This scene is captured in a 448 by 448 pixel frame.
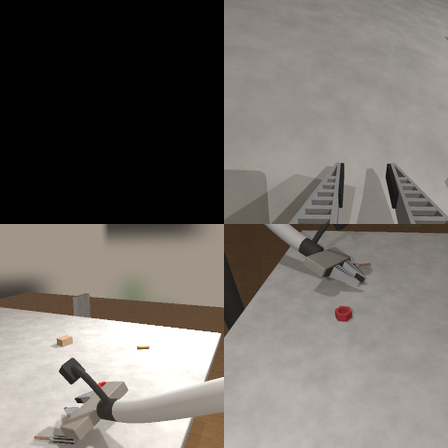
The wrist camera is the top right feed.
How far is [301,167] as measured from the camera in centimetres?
13.5

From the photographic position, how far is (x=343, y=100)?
0.192m

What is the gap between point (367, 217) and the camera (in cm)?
12.0

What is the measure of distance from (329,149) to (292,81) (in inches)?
3.54

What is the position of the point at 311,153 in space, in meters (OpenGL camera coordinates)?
(-0.019, -0.034, -0.144)

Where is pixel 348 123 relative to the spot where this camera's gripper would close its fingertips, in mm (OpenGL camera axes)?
(-8, 30, -49)

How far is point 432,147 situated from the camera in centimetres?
17.3

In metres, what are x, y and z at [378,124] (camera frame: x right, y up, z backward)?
(0.045, -0.013, -0.179)

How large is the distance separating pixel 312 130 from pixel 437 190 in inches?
4.70

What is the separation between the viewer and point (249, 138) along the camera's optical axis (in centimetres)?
14.2

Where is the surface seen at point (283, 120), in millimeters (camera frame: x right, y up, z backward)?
(-46, -7, -160)

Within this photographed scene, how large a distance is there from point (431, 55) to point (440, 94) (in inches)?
5.01

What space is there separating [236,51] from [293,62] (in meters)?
0.062

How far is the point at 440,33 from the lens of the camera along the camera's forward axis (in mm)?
435

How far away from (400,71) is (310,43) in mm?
141

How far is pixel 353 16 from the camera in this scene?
14.52 inches

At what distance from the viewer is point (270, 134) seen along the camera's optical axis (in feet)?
0.486

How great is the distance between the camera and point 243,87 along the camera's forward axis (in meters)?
0.176

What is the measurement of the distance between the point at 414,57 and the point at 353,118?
0.204 meters
